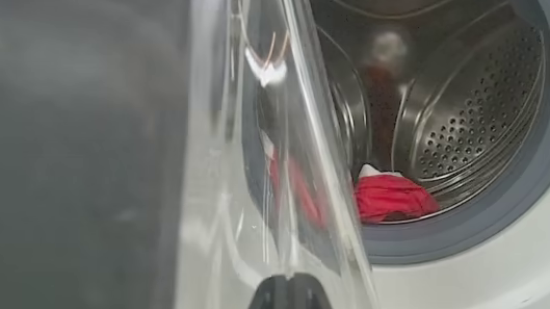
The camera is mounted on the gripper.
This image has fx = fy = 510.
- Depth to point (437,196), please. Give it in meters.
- ~0.557 m
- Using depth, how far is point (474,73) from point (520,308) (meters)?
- ~0.344 m
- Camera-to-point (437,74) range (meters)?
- ~0.715 m
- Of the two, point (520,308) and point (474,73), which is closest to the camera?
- point (520,308)
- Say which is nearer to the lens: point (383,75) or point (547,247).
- point (547,247)
